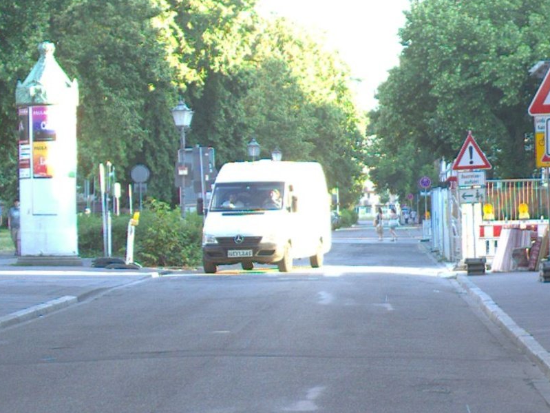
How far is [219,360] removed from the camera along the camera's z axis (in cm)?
2314

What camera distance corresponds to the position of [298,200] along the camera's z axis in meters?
52.2

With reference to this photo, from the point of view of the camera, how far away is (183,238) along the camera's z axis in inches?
2318

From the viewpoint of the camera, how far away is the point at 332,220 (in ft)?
178

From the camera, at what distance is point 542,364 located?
23.3 m

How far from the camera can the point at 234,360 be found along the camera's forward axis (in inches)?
911

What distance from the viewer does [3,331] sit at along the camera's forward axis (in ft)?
95.2
